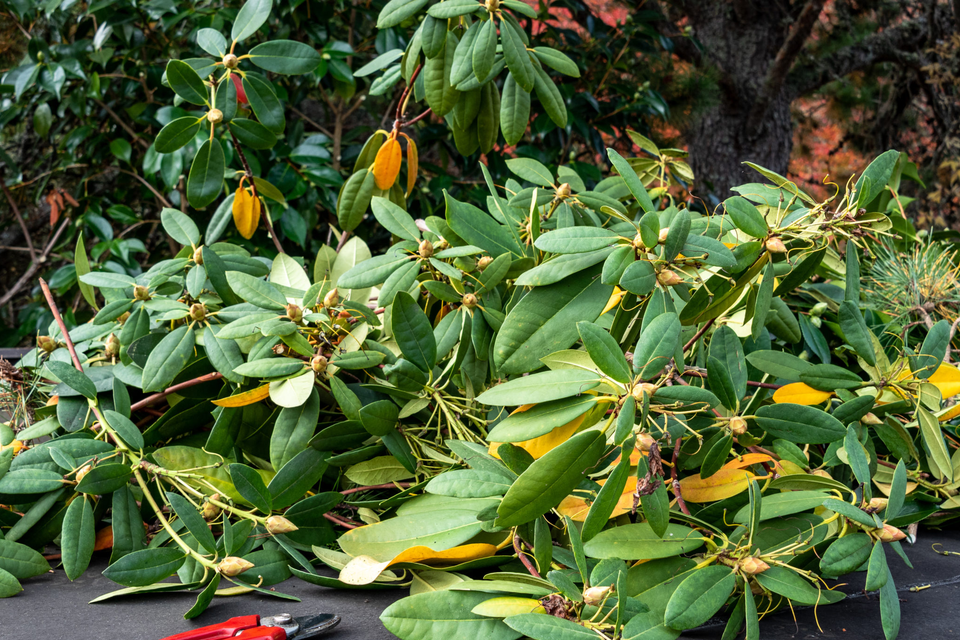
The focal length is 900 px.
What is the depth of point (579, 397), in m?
0.751
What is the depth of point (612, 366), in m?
0.718
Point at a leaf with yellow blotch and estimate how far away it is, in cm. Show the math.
Position in the image: (414, 556)
Opposite edges: (340, 572), (495, 548)
Apparent span = √((495 - 340)² + (572 - 548)²) = 157 px
Actual span ≈ 15.5 cm
Depth = focal length · actual span / apparent span = 900 · 15.5 / 157 = 88.9 cm
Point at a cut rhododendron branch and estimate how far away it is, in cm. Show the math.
Position in the image: (175, 390)
Opposite edges: (132, 407), (219, 373)
Apparent span = √((219 - 132)² + (407 - 373)²) = 93 px
Actual span ≈ 10.6 cm
Depth = focal length · actual span / apparent span = 900 · 10.6 / 93 = 102.6 cm
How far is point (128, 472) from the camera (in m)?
0.936
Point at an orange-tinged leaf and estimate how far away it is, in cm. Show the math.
Position in the image: (444, 555)
Opposite edges: (387, 563), (497, 550)
Apparent span = √((497 - 387)² + (563 - 550)²) = 111 px
Actual span ≈ 11.1 cm
Depth = focal length · actual span / apparent span = 900 · 11.1 / 111 = 90.0 cm
